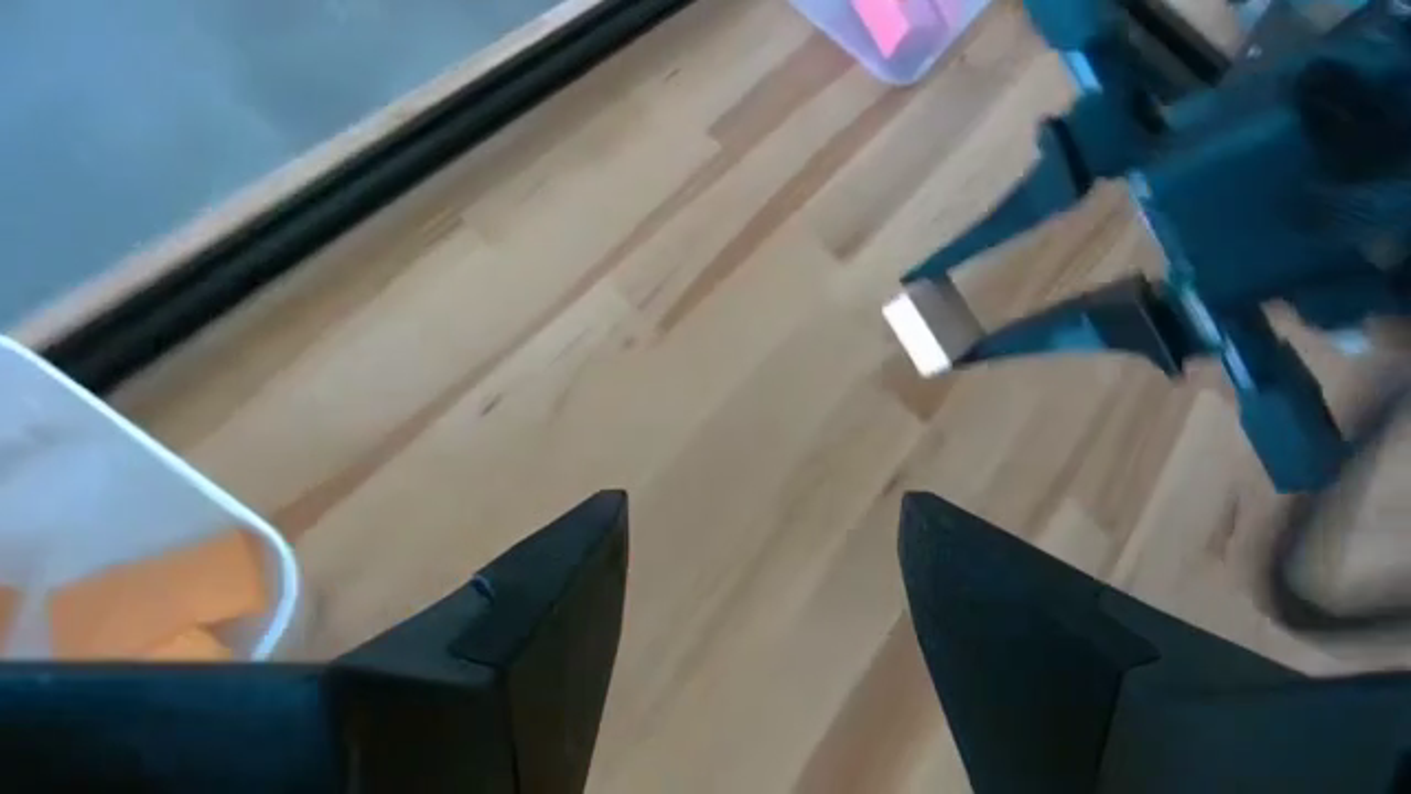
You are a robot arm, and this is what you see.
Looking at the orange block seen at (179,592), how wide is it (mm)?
29 mm
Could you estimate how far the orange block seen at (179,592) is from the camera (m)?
0.258 m
